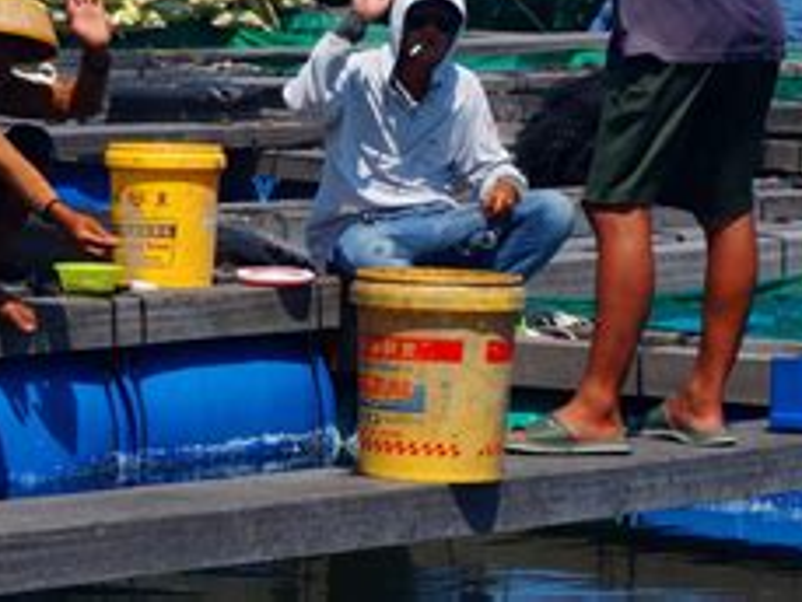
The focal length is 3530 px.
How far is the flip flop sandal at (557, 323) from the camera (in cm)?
1120.3
